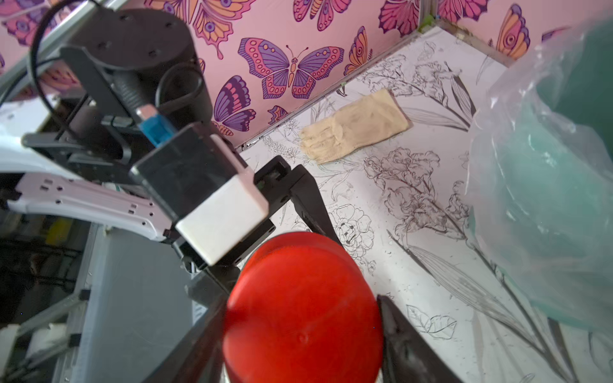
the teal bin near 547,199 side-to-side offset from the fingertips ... right: 16.3 centimetres
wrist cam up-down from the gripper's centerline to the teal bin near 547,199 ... up: 1.7 centimetres
